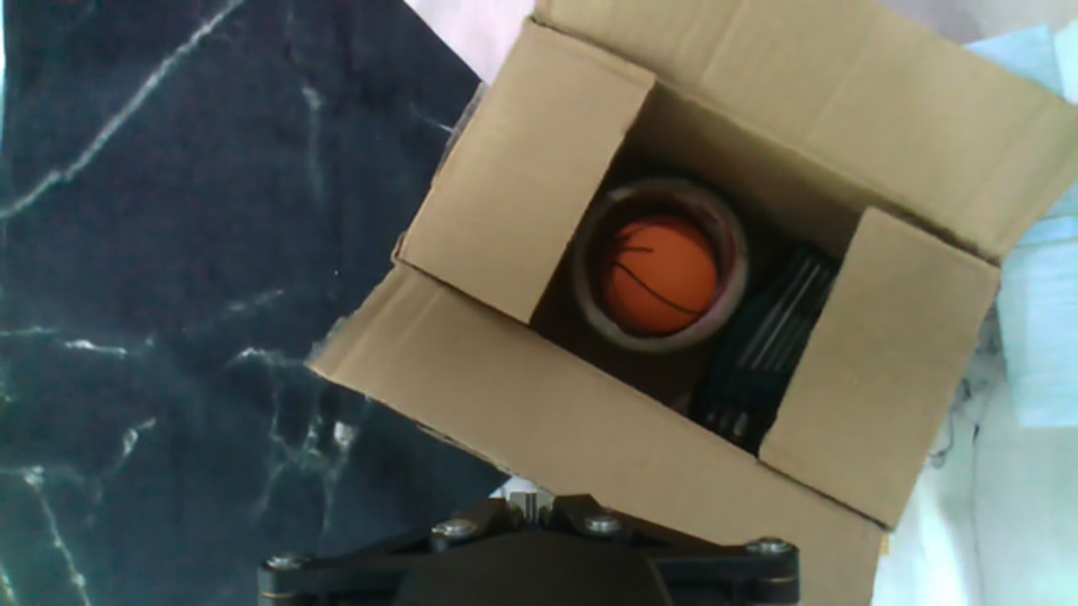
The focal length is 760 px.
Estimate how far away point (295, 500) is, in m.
0.416
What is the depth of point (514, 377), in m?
0.276
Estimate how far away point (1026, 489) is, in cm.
41.4
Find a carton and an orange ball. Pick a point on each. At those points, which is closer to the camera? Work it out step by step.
Carton: at (881, 150), depth ≈ 27.7 cm
Orange ball: at (661, 271), depth ≈ 36.7 cm
Depths: 27.7 < 36.7
Closer: carton
